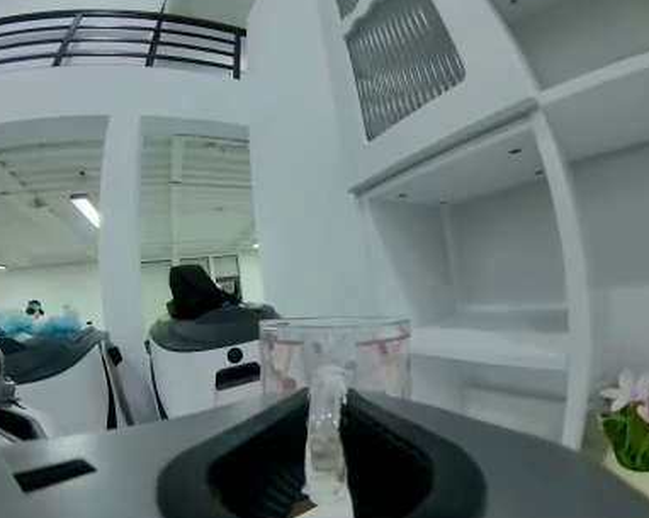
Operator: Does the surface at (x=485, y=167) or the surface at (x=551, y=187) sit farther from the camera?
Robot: The surface at (x=485, y=167).
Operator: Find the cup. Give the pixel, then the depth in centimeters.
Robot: (x=335, y=355), 11.3 cm
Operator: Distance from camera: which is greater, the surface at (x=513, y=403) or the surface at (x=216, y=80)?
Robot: The surface at (x=216, y=80).
